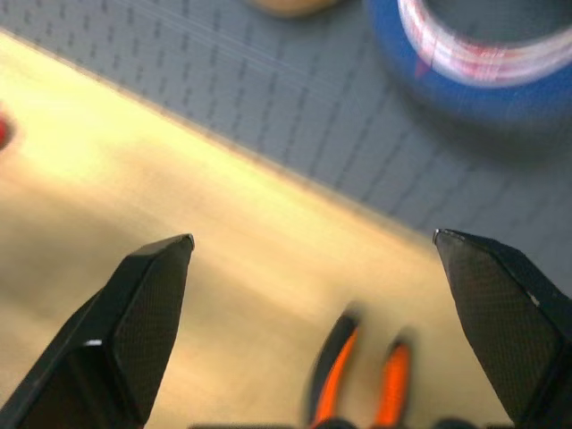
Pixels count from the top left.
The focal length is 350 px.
- Depth to the orange-and-black pliers at (392, 386), please. No need to be exact.
- Roughly 22 cm.
- Could you estimate how far the surface at (527, 275) is from the camera? No need to be exact.
- It's about 7 cm away.
- Let me know the depth of the surface at (192, 102). No need to be exact.
- Around 27 cm.
- Estimate the distance from the camera to the surface at (248, 133). No need to be exact.
- Estimated at 27 cm.
- Of the surface at (489, 346) and the surface at (328, 280), which has the smaller depth?
- the surface at (489, 346)
- Taking 10 cm as the threshold, is the surface at (31, 56) beyond it from the camera? (yes/no)
- Yes.
- Find the distance between the surface at (391, 66) and the camera. No need to be exact.
- That's 18 cm.
